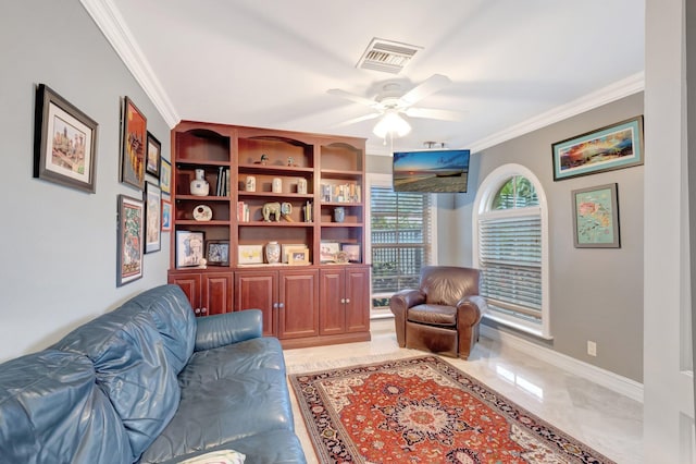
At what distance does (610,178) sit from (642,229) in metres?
0.52

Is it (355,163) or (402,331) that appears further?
(355,163)

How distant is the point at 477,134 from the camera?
397 cm

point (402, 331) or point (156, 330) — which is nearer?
point (156, 330)

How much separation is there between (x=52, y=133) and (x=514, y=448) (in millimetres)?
2884

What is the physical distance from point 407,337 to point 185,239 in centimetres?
273

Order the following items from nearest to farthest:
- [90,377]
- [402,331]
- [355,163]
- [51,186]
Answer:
1. [90,377]
2. [51,186]
3. [402,331]
4. [355,163]

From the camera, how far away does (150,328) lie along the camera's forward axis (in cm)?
168

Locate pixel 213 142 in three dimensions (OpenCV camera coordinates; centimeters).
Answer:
(-163, -109, 386)

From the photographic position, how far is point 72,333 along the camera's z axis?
1.30 m

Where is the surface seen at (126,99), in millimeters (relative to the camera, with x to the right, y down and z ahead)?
(-1453, -868, 2092)

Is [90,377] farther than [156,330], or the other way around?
[156,330]

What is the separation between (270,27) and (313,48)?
311mm

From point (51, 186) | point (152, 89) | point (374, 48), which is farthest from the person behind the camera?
point (152, 89)

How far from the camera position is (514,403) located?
95.5 inches

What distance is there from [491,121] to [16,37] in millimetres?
3668

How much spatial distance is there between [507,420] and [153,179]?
11.0 feet

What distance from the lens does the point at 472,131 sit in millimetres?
3850

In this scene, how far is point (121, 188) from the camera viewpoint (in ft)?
6.80

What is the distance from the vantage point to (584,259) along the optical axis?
2.99m

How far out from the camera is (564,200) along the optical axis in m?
3.17

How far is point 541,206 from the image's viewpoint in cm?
342

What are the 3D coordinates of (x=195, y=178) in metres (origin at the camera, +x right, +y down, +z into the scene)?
(-1.79, -0.63, 3.74)
